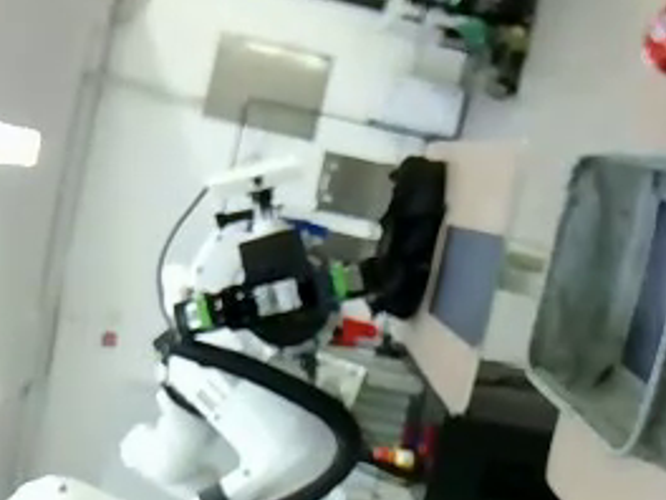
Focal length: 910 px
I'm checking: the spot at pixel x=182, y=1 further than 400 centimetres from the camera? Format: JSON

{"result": true}

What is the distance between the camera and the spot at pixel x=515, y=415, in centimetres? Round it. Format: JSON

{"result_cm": 201}

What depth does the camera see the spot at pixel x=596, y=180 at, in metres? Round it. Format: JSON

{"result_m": 0.85}

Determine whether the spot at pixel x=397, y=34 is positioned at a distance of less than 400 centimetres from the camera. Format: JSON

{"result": false}

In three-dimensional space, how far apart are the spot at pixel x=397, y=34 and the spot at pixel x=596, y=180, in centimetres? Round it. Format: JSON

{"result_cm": 591}

